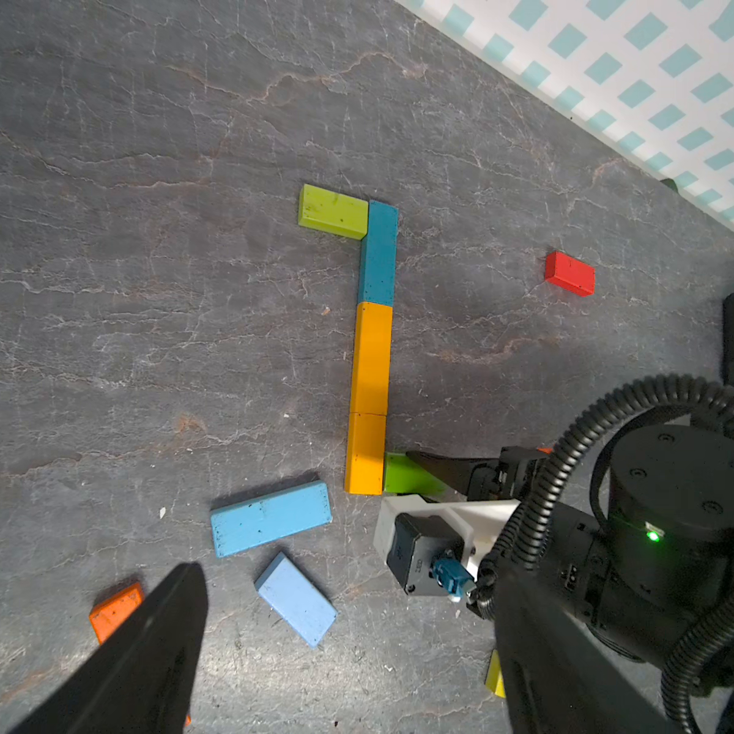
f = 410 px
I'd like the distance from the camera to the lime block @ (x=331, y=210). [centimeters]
35.3

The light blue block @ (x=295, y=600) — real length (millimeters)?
64

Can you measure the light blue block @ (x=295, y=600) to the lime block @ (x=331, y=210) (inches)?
11.4

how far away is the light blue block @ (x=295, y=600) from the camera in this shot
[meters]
0.296

